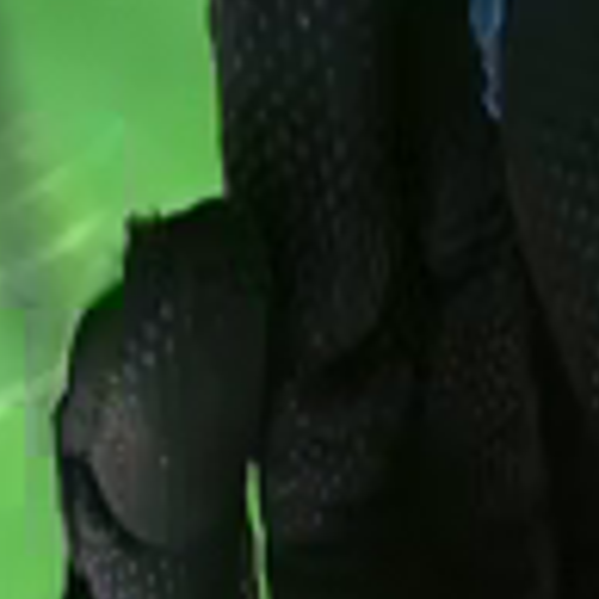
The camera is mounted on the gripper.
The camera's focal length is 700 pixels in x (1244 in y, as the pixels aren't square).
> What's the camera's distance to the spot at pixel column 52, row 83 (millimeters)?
1136
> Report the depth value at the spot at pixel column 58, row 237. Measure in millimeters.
1158
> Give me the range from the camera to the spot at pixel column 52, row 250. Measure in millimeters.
1156
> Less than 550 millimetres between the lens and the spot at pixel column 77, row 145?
No.
